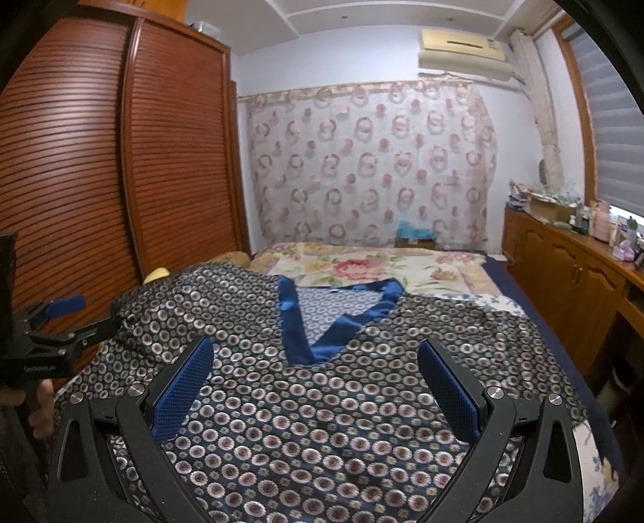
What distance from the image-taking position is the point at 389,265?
4.111 feet

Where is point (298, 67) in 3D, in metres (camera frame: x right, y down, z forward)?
(-0.161, -1.818, 1.722)

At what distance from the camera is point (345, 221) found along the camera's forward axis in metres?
2.14

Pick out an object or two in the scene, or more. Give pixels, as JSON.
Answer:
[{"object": "wardrobe", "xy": [81, 181]}]

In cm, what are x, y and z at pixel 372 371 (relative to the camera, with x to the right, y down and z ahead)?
(6.4, 11.9, 25.9)

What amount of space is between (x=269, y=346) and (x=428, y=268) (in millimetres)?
1083

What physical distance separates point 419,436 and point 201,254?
3.784 ft

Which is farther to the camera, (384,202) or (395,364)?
(384,202)

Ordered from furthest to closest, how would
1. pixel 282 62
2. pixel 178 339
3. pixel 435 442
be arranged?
pixel 282 62 > pixel 178 339 > pixel 435 442

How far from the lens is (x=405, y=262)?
127.0 centimetres

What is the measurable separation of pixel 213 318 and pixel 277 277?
0.17 metres

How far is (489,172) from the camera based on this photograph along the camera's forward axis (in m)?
1.60

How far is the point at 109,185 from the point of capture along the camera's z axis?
616mm

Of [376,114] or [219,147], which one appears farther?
[376,114]

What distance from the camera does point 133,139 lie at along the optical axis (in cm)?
64.4

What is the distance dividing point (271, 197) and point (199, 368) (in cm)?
227.8

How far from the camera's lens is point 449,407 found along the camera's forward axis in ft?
0.24

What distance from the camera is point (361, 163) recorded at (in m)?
1.93
